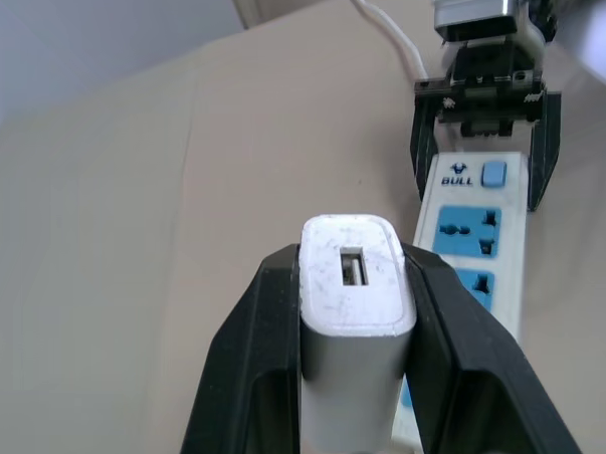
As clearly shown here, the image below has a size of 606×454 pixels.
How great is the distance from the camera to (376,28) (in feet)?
1.55

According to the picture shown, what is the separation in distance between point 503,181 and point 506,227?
0.03m

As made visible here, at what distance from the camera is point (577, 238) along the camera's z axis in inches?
9.38

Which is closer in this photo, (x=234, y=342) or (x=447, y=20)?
(x=234, y=342)

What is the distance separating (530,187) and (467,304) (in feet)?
0.63

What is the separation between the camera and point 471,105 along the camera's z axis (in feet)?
0.84

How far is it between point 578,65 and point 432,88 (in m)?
0.17

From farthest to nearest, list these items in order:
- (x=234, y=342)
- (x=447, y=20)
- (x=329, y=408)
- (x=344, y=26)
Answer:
(x=344, y=26) → (x=447, y=20) → (x=329, y=408) → (x=234, y=342)

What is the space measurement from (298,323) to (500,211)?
6.98 inches

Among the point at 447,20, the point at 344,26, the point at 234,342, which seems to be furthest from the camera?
the point at 344,26

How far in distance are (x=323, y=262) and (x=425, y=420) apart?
0.114 feet

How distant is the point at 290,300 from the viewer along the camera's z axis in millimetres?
72

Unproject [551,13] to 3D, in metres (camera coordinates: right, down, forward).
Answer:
(0.162, -0.140, 0.253)

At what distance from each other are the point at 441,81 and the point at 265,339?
24.5 cm

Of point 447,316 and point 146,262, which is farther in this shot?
point 146,262

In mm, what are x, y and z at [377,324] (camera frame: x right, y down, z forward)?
(13, 18, 71)

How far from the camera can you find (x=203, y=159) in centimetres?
41.7

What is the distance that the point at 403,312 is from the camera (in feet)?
0.24

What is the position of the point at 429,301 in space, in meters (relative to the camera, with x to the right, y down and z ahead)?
(0.023, 0.014, 0.071)

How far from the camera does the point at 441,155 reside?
0.25 m

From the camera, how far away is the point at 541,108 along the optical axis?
9.37 inches

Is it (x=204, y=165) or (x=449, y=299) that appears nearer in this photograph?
(x=449, y=299)

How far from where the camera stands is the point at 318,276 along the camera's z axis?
79 mm
